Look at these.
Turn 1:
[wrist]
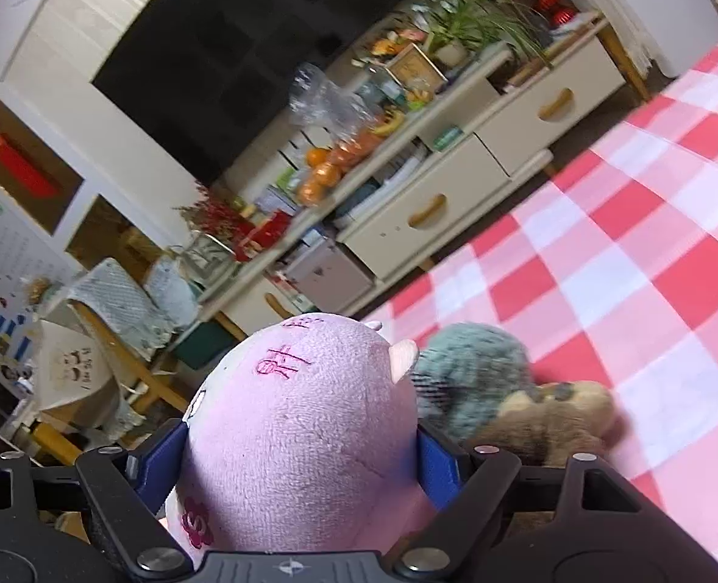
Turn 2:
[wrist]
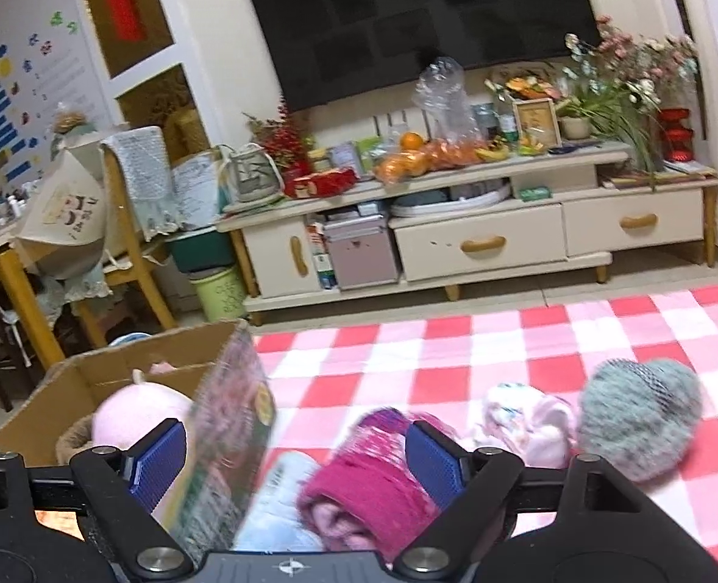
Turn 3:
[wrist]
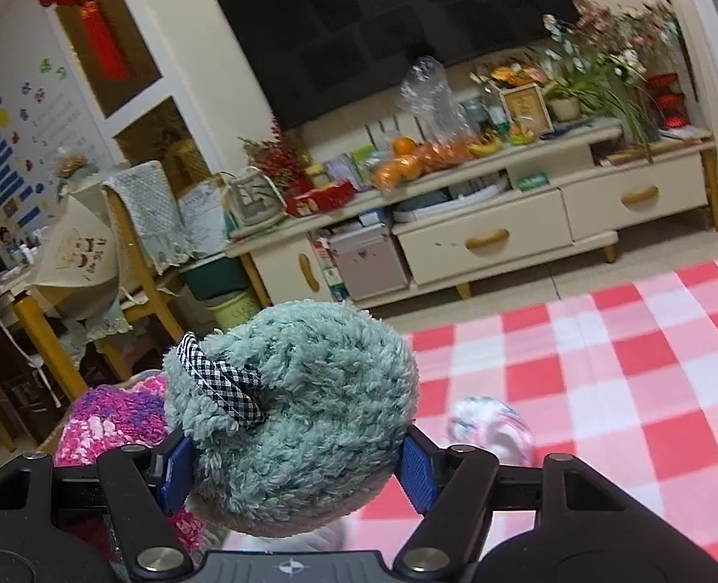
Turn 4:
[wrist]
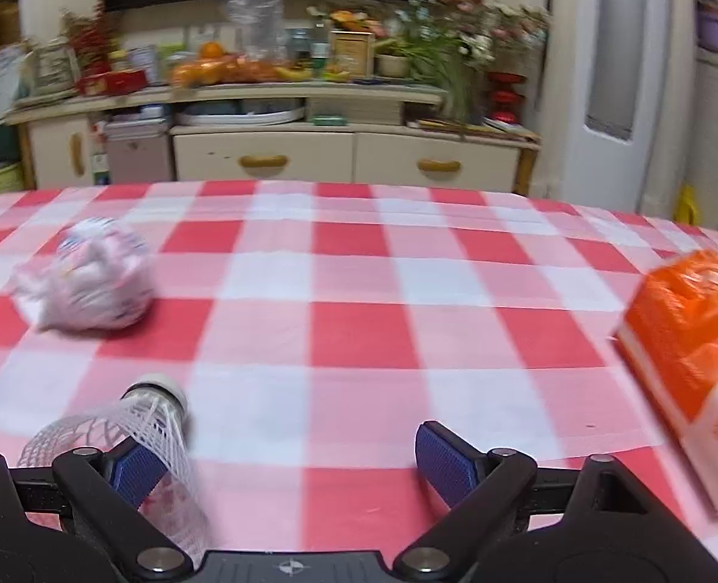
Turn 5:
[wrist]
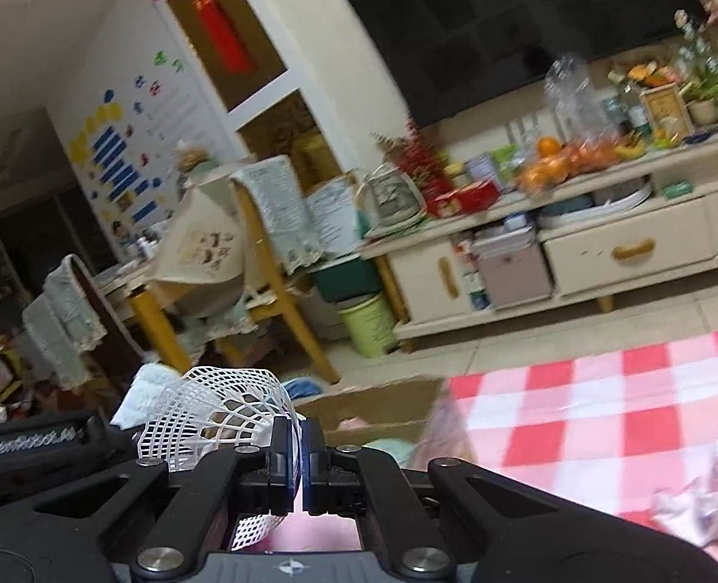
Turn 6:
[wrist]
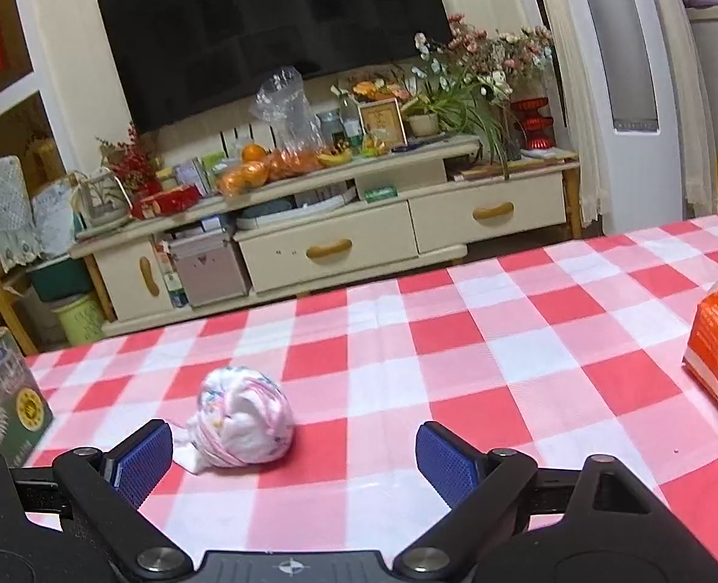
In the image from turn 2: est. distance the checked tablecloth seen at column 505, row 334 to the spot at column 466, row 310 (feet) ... 3.0
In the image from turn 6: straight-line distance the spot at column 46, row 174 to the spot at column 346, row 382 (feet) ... 5.4
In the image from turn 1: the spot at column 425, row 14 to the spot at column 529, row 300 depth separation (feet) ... 2.9
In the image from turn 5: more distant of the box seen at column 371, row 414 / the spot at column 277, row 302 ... spot at column 277, row 302
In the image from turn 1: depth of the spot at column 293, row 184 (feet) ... 4.3
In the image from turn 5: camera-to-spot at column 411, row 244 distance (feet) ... 4.3
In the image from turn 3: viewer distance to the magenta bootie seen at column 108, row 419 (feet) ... 0.5
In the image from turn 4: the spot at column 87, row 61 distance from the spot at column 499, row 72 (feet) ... 4.1
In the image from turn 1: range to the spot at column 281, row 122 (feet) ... 4.6
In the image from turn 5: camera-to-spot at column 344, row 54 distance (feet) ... 4.6
